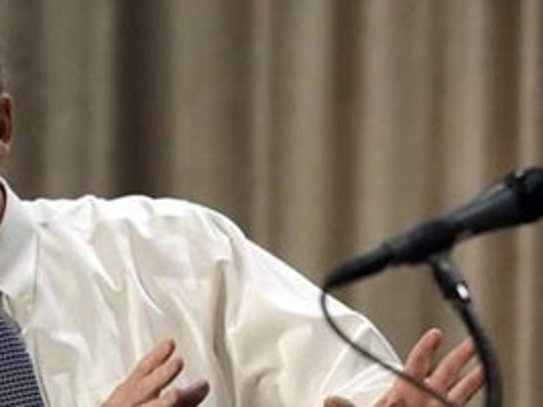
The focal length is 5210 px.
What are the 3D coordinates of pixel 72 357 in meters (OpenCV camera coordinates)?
(-0.31, 0.24, 8.08)

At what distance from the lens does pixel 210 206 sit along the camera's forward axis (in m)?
9.74

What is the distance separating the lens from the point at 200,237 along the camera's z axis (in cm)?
820

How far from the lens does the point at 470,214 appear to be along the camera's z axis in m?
5.74

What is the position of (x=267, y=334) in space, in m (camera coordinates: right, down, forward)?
(-0.01, 0.20, 8.02)

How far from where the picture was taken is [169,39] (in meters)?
9.94

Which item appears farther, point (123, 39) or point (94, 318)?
point (123, 39)

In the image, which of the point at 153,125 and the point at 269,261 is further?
the point at 153,125

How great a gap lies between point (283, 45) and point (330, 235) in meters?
0.39

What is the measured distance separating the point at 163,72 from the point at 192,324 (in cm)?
189

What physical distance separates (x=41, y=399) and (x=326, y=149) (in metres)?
1.68

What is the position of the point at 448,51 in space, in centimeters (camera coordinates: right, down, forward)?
(32, -27, 929)

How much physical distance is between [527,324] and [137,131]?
1.23m

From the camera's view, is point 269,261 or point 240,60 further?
point 240,60

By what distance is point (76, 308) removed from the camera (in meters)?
8.17

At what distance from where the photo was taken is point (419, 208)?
9286 mm

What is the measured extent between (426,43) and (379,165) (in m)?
0.24

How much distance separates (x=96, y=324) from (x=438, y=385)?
1192 millimetres

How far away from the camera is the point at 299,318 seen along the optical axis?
26.1 feet

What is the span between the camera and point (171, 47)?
9.93 meters

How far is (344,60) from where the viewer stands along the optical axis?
953cm
